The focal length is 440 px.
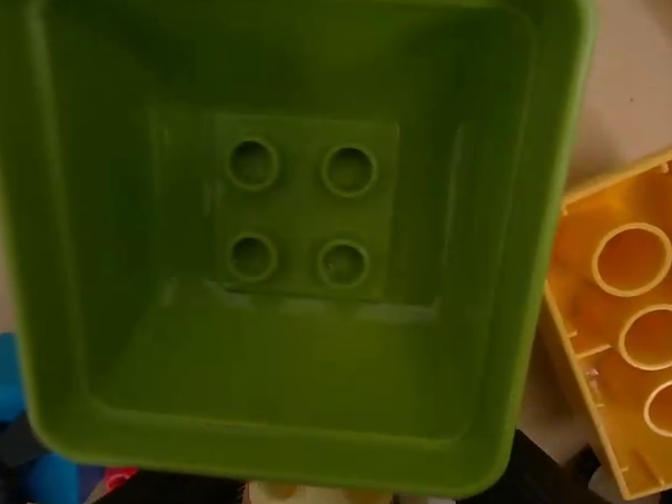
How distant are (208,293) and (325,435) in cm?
3.4

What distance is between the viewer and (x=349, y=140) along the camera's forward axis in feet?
0.233

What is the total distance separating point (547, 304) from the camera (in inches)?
3.07

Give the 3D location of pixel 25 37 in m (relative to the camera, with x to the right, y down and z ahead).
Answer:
(-0.036, -0.025, 0.050)

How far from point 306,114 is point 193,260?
0.033 meters

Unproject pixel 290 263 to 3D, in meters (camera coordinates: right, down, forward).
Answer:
(-0.008, 0.002, 0.077)

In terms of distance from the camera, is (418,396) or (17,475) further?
(17,475)

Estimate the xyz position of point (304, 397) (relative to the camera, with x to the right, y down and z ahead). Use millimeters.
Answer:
(-5, 23, 68)

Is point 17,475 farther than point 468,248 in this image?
Yes

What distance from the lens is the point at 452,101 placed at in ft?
0.213

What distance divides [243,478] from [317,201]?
0.142 feet

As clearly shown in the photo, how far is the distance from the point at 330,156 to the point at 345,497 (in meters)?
0.072

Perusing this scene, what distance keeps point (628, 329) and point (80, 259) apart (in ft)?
0.303

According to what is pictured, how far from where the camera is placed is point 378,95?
6.6 cm

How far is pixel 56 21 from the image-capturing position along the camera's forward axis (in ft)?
0.175

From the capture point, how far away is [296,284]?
7.8 cm

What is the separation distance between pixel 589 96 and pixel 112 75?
0.284 ft

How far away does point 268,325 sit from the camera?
0.255 feet

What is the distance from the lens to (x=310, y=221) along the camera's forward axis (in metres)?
0.075

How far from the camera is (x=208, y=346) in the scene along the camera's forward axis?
7.4 cm

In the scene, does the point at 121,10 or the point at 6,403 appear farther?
the point at 6,403
